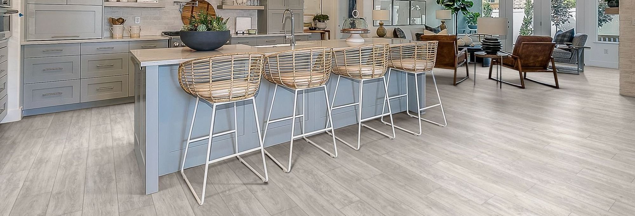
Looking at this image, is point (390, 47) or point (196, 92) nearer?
point (196, 92)

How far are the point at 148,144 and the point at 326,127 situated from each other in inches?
61.0

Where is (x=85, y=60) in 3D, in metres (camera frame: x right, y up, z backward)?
(-2.64, 0.54, -4.24)

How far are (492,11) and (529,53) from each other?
468 centimetres

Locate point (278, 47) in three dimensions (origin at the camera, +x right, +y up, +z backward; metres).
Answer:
(-0.31, 0.48, -3.00)

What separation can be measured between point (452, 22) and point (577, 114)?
23.8 ft

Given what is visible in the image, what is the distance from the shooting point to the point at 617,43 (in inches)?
301

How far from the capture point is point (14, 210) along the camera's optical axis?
1.95 meters

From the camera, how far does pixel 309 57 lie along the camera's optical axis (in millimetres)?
2863

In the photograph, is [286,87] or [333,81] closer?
[286,87]

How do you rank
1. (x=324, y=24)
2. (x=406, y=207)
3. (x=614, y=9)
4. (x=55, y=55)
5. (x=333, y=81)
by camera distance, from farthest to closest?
1. (x=324, y=24)
2. (x=614, y=9)
3. (x=55, y=55)
4. (x=333, y=81)
5. (x=406, y=207)

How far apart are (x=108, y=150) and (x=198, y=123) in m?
0.96

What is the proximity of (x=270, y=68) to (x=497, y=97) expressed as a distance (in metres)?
3.52

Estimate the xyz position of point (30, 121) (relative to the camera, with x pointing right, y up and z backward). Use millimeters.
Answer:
(-2900, -136, -3758)

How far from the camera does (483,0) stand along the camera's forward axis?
32.6ft

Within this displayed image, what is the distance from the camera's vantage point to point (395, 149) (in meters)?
2.96

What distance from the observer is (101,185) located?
2.28 meters

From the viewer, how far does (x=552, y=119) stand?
3.80 m

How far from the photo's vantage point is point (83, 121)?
3.80 metres

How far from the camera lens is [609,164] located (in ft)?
8.45

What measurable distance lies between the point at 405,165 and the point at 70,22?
3.97 metres

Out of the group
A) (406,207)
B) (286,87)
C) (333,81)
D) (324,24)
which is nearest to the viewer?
(406,207)

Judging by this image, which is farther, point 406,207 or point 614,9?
point 614,9
